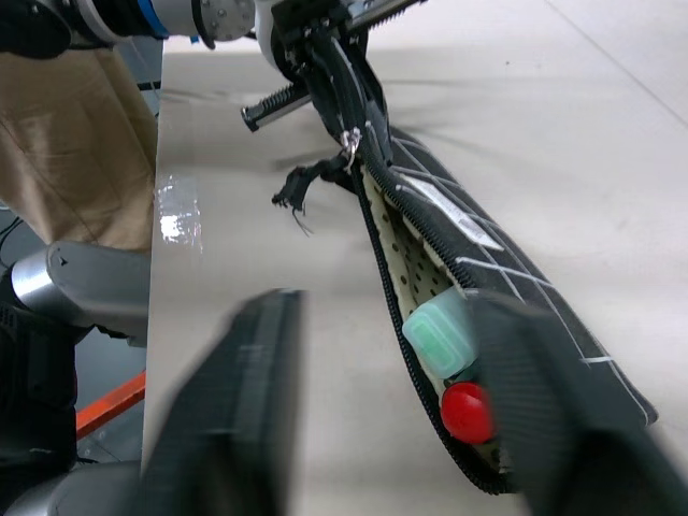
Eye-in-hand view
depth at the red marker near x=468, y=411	118 mm
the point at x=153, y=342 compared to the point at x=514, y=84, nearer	the point at x=153, y=342
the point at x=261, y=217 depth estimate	282 mm
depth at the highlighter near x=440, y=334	129 mm
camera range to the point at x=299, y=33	226 mm
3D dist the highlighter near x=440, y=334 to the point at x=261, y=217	180 mm
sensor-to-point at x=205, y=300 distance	247 mm
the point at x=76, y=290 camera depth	389 mm
